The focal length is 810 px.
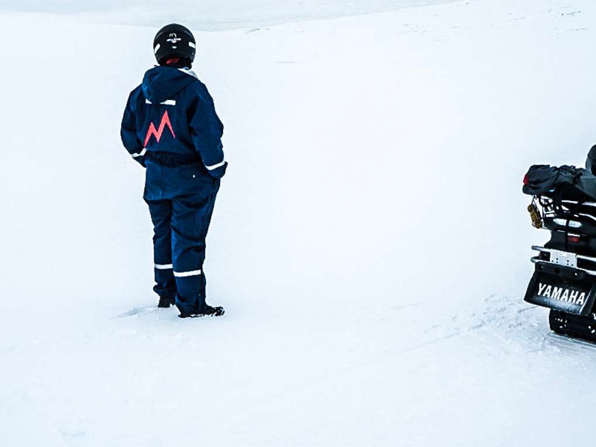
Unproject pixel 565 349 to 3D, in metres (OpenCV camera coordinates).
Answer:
(1.46, 0.69, 4.40)

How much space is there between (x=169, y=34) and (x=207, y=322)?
1.77m

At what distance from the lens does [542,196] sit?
465 cm

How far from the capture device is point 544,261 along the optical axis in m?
4.68

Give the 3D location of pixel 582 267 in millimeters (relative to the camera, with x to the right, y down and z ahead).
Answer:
(1594, 248, 4494)

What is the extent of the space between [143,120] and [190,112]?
0.34 metres

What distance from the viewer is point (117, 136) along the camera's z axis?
501 inches

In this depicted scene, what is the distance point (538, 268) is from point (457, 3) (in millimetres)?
37283

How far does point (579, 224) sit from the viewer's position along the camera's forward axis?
4515mm

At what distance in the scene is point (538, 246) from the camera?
467 cm

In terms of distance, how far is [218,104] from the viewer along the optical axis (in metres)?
16.9

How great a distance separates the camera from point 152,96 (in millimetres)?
4836

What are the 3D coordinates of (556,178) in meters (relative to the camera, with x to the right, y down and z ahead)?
(1.39, -0.24, 4.29)

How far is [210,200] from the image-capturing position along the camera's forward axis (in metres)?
5.03

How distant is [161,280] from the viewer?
516 centimetres
